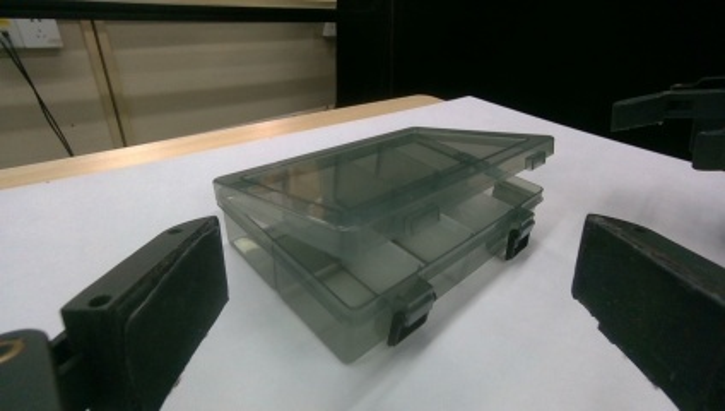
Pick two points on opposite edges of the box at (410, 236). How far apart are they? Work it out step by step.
Physical span: about 19.4 cm
Edge pixels: (261, 275), (536, 204)
Apparent span = sqrt((536 - 261)^2 + (275 - 204)^2) = 284 px
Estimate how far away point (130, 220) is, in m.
0.266
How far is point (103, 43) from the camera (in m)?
1.168
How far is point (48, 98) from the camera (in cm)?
112.1
